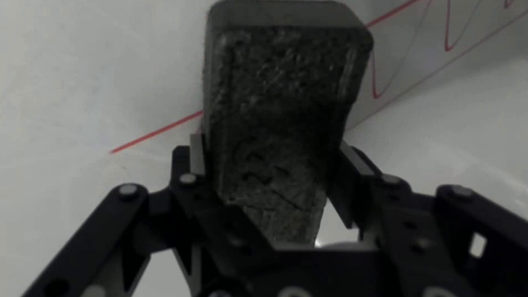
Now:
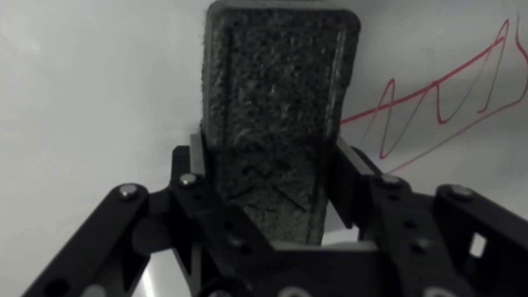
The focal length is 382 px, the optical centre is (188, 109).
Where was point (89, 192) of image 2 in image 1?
hidden
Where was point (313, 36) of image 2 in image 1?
moved
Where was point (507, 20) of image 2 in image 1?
out of view
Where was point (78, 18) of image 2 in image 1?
out of view
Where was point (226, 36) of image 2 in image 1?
moved
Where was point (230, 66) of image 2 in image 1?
moved
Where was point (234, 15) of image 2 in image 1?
moved
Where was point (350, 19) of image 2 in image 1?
moved
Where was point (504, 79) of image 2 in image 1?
out of view
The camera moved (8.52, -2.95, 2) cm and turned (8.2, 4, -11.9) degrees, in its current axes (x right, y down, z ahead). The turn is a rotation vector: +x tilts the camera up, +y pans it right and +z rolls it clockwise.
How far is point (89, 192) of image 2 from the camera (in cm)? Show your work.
Same point in image 1: hidden, so can't triangulate
Depth by eye ≈ 17.7 cm
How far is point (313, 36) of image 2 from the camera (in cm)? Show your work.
Same point in image 1: it moved, so can't triangulate
Depth by eye ≈ 13.5 cm
